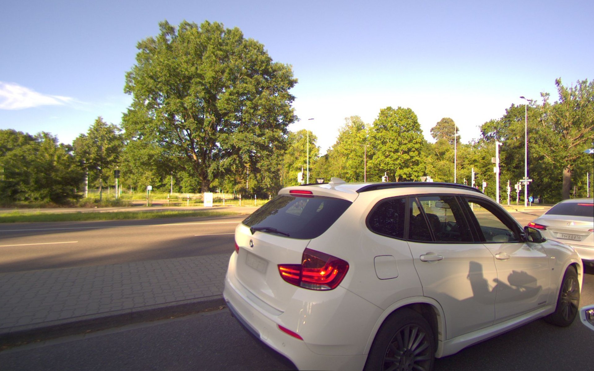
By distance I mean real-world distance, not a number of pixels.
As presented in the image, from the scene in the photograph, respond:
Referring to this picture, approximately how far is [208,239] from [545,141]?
55.8m

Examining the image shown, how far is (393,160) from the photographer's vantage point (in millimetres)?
68102

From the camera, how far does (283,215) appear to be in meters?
2.33

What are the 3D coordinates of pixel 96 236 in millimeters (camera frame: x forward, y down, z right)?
(8378, 1290, -5571)

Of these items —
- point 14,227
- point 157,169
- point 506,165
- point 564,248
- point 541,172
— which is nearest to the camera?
point 564,248

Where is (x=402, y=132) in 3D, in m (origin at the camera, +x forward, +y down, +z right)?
(66.58, -11.68, 22.51)

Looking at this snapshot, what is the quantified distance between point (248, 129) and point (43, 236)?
26423 millimetres

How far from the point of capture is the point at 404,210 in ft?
7.64

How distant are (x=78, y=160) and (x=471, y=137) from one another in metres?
81.4

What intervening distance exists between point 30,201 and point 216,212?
39.9 feet

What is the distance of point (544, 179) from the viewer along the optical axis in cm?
5456

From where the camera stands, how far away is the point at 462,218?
2682mm

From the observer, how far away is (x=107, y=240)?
7.69 m

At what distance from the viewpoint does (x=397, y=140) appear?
76.1 metres

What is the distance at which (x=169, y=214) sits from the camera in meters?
16.3

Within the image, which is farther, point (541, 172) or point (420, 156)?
point (420, 156)

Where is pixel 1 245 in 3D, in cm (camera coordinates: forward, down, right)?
(694, 125, -678)

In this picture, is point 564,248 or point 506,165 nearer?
point 564,248

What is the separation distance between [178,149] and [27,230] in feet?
99.2

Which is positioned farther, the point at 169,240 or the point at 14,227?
the point at 14,227

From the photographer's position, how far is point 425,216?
2.58 m

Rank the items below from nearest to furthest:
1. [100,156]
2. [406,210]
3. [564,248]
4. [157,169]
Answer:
[406,210] → [564,248] → [100,156] → [157,169]

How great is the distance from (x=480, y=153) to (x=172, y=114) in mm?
67075
